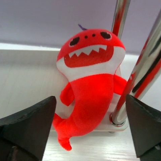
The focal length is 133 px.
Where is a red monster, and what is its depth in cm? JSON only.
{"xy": [89, 77], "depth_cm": 21.2}
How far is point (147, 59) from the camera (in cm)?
11.1
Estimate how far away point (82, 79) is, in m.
0.214
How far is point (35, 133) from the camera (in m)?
0.100
